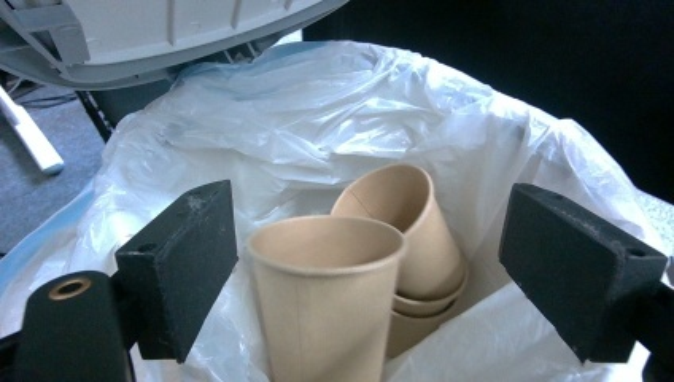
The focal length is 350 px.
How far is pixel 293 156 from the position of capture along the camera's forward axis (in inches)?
8.39

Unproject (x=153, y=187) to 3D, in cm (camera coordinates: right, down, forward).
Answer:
(-8.6, -0.2, 16.0)

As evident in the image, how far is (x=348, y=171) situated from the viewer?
0.766ft

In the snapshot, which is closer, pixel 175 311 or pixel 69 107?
pixel 175 311

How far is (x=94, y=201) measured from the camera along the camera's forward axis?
139mm

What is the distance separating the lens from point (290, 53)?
20.8 centimetres

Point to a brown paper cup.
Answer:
(326, 301)

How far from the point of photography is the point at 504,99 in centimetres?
19.1

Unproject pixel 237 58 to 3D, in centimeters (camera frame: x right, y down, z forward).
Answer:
(-5.8, -7.7, 20.0)

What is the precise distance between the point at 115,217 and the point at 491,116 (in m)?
0.19

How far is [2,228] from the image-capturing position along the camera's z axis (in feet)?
3.75

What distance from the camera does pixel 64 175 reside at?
4.260ft

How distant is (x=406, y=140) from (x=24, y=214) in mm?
1483

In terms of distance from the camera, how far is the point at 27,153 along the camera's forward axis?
1367mm

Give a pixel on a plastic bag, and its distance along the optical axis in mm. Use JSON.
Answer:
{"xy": [318, 120], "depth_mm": 211}

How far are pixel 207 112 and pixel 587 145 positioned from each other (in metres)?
0.19

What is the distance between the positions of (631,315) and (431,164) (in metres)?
0.16

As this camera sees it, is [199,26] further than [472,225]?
No

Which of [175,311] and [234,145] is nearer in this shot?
[175,311]
